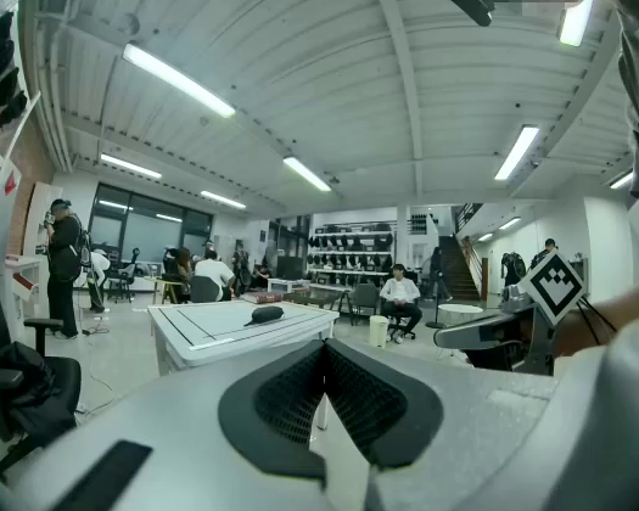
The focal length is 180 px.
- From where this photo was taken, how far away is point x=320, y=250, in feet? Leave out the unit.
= 13.9
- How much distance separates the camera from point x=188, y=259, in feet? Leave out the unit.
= 8.5
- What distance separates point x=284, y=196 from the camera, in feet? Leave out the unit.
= 15.5
